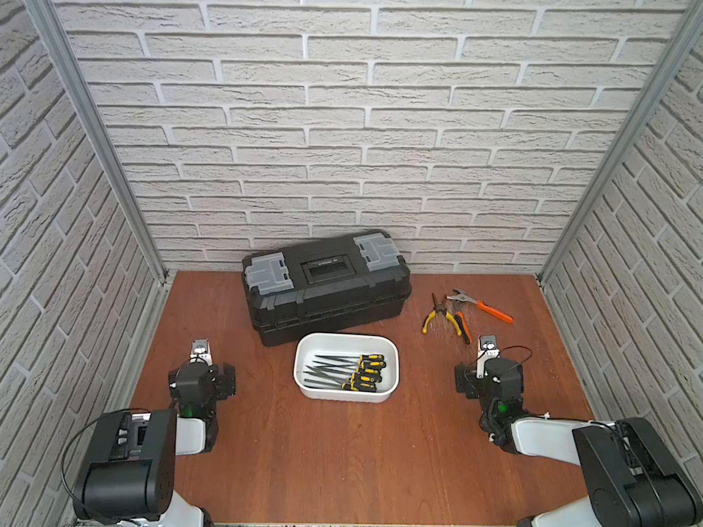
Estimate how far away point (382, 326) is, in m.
1.11
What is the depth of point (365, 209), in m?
1.10
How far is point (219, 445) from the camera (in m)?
0.90
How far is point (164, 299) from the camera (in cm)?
118.6
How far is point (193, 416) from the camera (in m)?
0.75
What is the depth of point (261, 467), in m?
0.87
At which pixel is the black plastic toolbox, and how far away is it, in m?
(357, 279), 0.980 m
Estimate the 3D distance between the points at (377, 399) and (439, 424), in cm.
15.2
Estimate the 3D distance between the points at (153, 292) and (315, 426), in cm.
68.1
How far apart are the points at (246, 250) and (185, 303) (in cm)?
23.6
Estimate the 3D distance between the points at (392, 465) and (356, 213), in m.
0.65
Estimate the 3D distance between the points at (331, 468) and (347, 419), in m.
0.12
